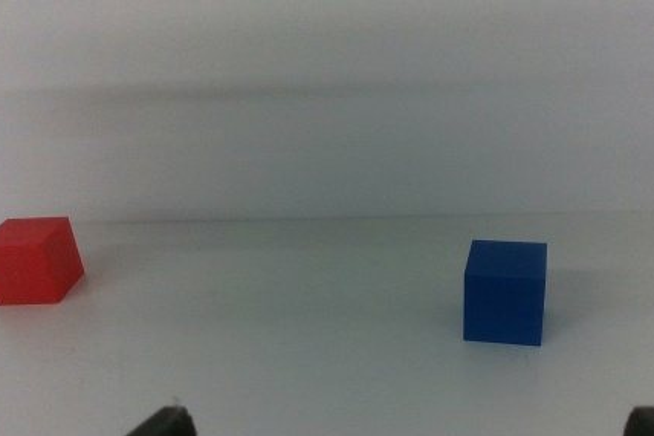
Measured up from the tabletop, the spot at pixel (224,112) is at 100mm.
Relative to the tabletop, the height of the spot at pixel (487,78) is 125mm.
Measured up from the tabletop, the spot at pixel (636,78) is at 122mm.
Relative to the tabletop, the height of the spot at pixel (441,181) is 33mm.
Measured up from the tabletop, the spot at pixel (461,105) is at 103mm.
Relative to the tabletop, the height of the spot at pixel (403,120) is 90mm.
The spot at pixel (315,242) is 0mm above the tabletop.
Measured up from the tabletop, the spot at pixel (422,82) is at 123mm.
